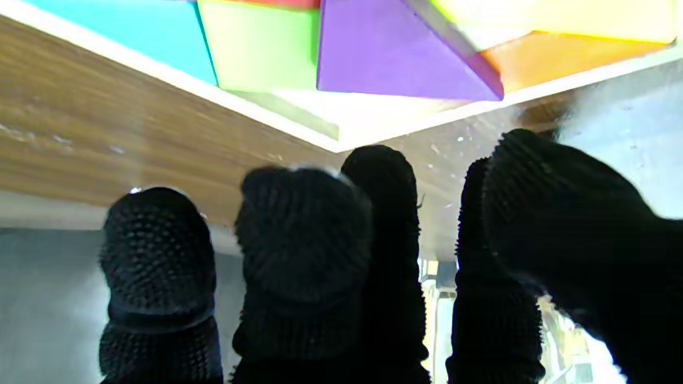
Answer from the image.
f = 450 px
### Does the point at 96,99 sit beyond the 30 cm mark from the camera? Reply YES or NO.
NO.

### What is the Euclidean distance between the point at 96,99 and the point at 107,10? Reply in plain English.
From the point at 96,99 to the point at 107,10 it is 8.1 cm.

### How far off is the point at 544,286 from the point at 15,287? Reply in plain English.
The real-world distance between the point at 15,287 and the point at 544,286 is approximately 41.6 cm.

### For this photo, is the point at 107,10 or the point at 625,131 closer to the camera? Reply in plain English.
When the point at 107,10 and the point at 625,131 are compared by distance to the camera, the closer is the point at 107,10.

### How much distance lies between the point at 119,382 and the point at 477,19, point to point? Reply in plain English.
The point at 119,382 and the point at 477,19 are 12.9 cm apart.

### what depth is the point at 477,19 at
Reply in plain English.
The camera is separated from the point at 477,19 by 13.0 cm.

### Which of the point at 15,287 or the point at 119,382 is the shorter distance from the camera? Reply in plain English.
In this photo, of the point at 15,287 and the point at 119,382, the one closer to the camera is the point at 119,382.

